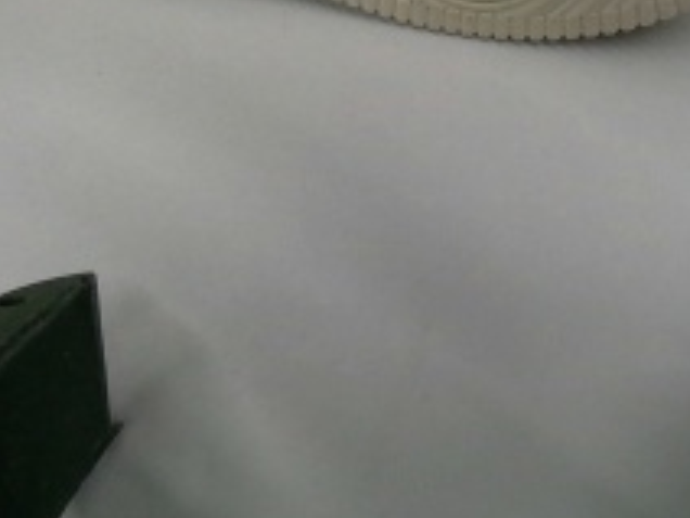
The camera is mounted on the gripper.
Q1. How far into the scene is pixel column 506, row 21, counting from the camera (mm)? Number only.
A1. 120

Q2. distance from camera to pixel column 40, row 249 (mm)? Number only.
A2. 110

Q3. Find the distance between pixel column 639, row 275 and pixel column 607, row 447. Measure in mm. Number only.
A3. 27

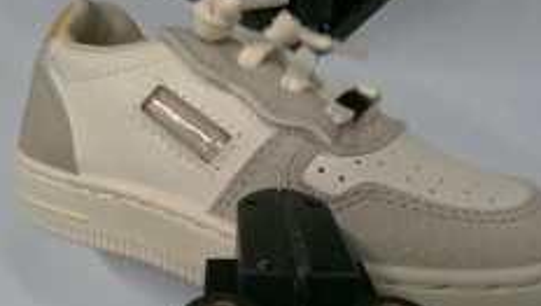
Q4. How far into the scene is pixel column 24, row 89, counting from the camera (mm)? Number only.
A4. 241

Q5. distance from camera to pixel column 12, row 22 (mm)? Number only.
A5. 277

Q6. Find the distance between pixel column 171, row 108 and pixel column 313, row 237. Measure in mm. Number only.
A6. 49

